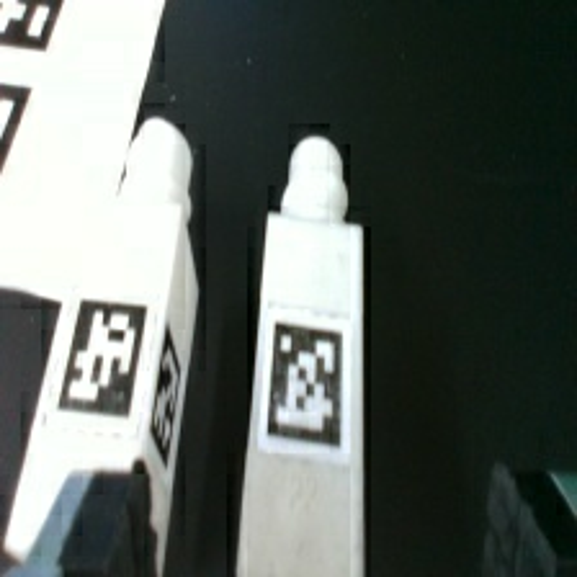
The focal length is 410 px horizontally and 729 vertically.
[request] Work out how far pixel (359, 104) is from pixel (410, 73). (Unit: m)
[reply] 0.028
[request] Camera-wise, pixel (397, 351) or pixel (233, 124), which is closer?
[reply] pixel (397, 351)
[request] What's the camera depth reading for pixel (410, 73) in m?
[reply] 0.195
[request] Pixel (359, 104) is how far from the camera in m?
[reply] 0.187
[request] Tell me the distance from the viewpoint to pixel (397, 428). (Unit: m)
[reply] 0.140
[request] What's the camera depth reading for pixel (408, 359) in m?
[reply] 0.148
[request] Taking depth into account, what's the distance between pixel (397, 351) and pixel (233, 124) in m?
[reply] 0.090
